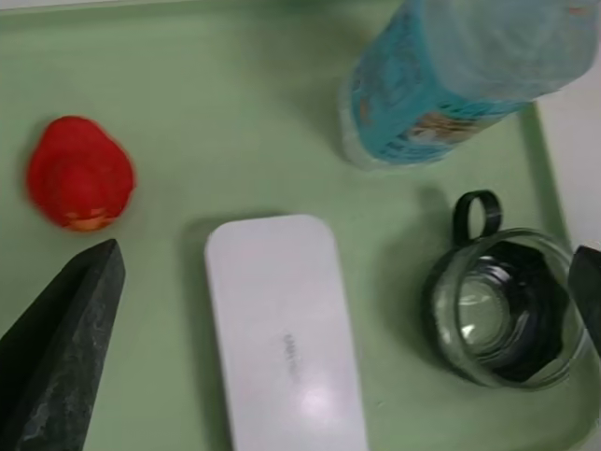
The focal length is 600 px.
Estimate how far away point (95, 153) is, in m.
0.260
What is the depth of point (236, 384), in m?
0.261
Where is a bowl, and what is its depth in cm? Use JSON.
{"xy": [506, 309], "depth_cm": 32.7}
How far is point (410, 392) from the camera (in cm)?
31.3
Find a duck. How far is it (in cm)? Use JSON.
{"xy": [78, 175], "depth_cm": 24.4}
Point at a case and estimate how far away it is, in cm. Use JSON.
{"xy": [286, 359], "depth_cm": 26.7}
